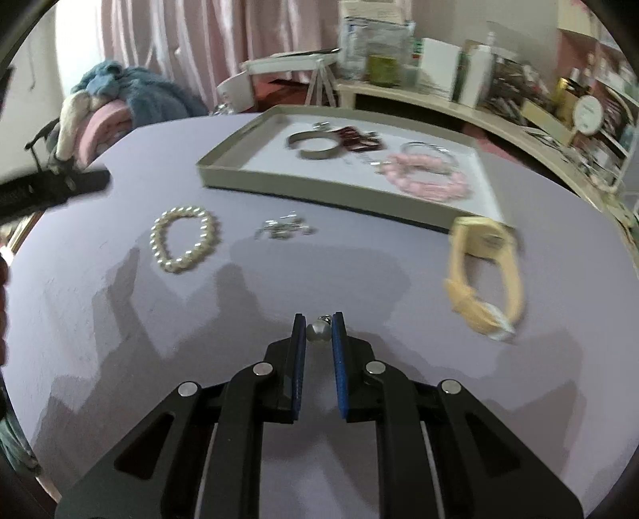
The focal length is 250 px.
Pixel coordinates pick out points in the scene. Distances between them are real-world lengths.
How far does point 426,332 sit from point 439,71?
2.429 feet

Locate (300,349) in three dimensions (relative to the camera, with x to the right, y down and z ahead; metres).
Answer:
(-0.007, 0.035, 0.093)

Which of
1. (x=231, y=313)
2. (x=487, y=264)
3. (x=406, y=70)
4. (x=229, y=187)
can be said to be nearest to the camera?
(x=231, y=313)

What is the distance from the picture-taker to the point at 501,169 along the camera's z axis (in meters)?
0.270

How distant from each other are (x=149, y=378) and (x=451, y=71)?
85.8 centimetres

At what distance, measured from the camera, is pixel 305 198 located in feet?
0.673

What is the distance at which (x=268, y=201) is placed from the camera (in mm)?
211

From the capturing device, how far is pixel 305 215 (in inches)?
7.81

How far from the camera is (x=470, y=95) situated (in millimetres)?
512

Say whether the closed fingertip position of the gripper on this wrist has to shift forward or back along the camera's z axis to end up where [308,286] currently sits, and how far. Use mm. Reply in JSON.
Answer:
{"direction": "forward", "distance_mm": 28}

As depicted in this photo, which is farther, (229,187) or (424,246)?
(229,187)

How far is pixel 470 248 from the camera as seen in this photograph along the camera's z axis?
0.162 meters

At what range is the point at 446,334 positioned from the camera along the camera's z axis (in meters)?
0.133

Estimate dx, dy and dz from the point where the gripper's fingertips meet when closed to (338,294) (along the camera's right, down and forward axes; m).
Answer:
(0.011, -0.015, 0.024)

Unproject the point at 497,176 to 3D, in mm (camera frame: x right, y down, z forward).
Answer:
(242, -114, 256)

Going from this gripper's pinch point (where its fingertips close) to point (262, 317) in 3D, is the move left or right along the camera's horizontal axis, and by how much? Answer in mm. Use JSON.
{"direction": "left", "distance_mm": 36}

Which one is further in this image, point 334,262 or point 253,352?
point 334,262

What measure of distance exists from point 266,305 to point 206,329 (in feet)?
0.139

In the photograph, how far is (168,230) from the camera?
0.193 m

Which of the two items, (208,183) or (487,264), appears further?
(208,183)

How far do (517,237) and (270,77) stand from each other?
95.3cm

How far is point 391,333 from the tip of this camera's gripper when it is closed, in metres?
0.042

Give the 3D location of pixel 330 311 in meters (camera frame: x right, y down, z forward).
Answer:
(0.007, 0.031, 0.146)

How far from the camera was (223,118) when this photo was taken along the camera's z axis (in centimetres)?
37.4

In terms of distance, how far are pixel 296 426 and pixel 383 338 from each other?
6.9 centimetres

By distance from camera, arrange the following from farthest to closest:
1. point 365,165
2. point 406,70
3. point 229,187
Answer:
point 406,70
point 365,165
point 229,187

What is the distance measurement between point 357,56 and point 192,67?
831 millimetres
